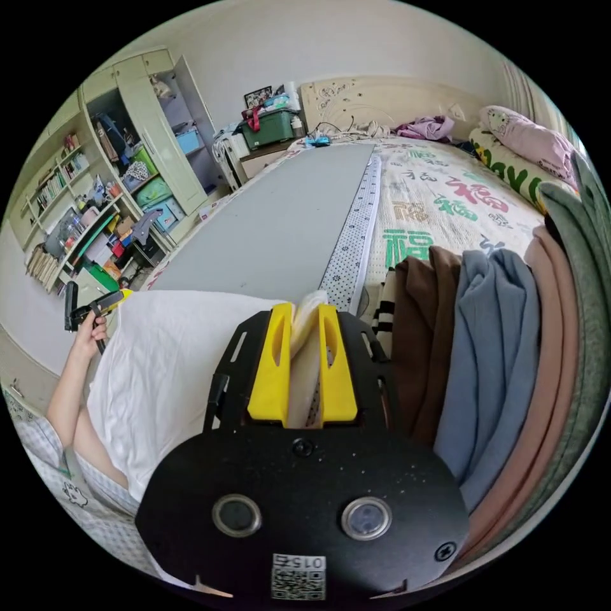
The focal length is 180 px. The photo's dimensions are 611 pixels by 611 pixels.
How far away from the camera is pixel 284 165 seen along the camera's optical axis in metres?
0.819

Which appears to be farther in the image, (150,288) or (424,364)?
(150,288)

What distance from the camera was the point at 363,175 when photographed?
1.623ft

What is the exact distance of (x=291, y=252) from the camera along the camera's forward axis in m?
0.311

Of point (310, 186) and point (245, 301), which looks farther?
point (310, 186)

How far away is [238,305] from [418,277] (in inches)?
9.77

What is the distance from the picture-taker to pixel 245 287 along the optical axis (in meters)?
0.293

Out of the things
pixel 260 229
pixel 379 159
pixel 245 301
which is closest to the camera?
pixel 245 301

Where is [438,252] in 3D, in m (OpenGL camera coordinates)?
(0.154, 0.068, -0.167)

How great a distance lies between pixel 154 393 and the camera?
214mm

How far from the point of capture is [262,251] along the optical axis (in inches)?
13.26

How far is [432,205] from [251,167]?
1852 millimetres

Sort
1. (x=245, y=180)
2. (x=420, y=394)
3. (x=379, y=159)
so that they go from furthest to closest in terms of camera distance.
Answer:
(x=245, y=180)
(x=379, y=159)
(x=420, y=394)

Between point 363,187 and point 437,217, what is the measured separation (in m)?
0.239

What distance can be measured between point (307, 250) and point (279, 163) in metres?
1.032

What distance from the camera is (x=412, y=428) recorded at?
127 millimetres

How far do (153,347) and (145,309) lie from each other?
5.57 inches

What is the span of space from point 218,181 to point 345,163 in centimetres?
261.7

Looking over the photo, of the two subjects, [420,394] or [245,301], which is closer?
[420,394]

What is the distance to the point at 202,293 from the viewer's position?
1.011ft

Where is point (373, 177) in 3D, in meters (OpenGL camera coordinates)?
(0.230, 0.446, -0.472)

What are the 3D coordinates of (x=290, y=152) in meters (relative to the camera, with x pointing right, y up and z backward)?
(-0.110, 1.229, -1.061)

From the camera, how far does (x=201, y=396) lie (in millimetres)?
203
